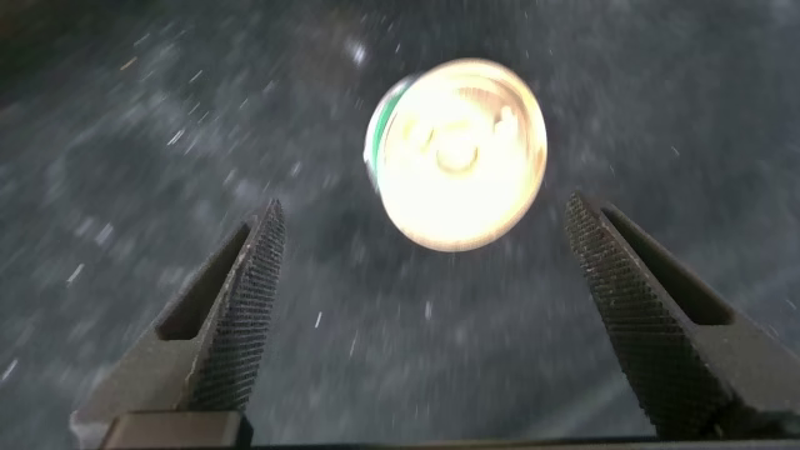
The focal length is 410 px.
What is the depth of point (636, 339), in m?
0.09
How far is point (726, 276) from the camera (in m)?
0.26
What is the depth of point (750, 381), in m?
0.07
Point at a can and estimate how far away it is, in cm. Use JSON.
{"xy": [456, 135], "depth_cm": 14.2}
